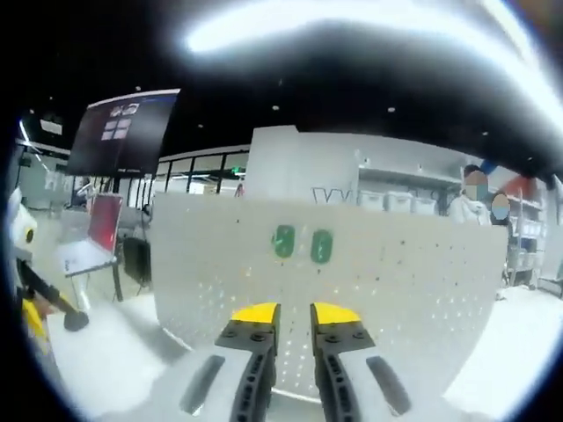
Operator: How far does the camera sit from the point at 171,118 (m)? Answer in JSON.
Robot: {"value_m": 0.481}
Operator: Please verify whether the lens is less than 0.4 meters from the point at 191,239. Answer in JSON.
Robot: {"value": true}
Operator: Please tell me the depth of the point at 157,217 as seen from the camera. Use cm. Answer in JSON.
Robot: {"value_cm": 34.4}
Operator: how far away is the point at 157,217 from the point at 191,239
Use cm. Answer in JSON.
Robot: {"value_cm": 13.8}
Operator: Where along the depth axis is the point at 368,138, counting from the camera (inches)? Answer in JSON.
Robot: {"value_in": 101.4}
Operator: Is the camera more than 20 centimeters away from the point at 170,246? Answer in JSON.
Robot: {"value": true}
